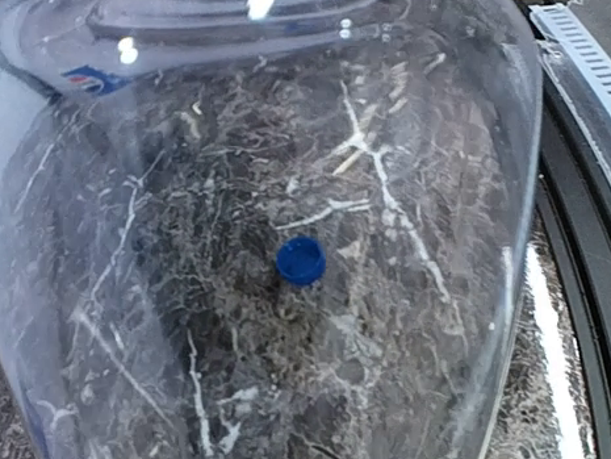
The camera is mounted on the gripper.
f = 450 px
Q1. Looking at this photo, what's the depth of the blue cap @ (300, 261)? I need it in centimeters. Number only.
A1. 30.1

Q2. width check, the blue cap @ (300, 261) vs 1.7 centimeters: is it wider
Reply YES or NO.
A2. YES

